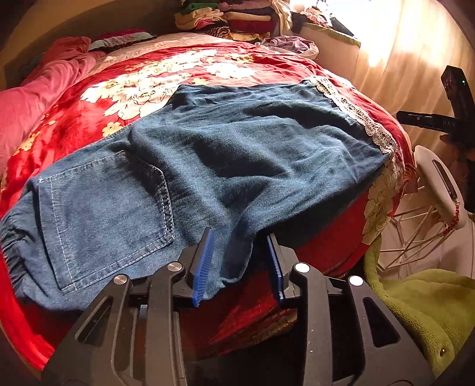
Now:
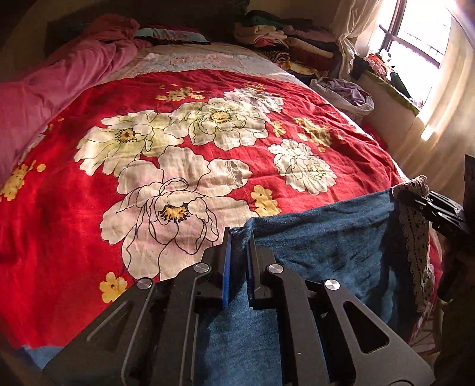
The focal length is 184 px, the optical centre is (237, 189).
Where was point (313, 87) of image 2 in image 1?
hidden
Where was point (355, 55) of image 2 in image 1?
[292, 12]
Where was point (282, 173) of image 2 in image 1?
[212, 73]
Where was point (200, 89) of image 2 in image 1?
[154, 60]
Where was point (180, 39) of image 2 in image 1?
[129, 41]
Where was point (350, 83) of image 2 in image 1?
[292, 37]
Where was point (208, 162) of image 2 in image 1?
[165, 78]
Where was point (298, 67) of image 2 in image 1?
[240, 36]
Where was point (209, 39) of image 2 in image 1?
[154, 34]
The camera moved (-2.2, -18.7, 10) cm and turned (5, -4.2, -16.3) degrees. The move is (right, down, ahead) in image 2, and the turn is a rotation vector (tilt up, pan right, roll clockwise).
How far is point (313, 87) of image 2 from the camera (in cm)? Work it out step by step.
Match in image 1: hidden, so can't triangulate
Depth ≈ 127.5 cm
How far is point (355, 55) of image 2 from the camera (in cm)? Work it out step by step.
Match in image 1: (292, 12)
Lens distortion: too large to triangulate
Depth ≈ 117.1 cm
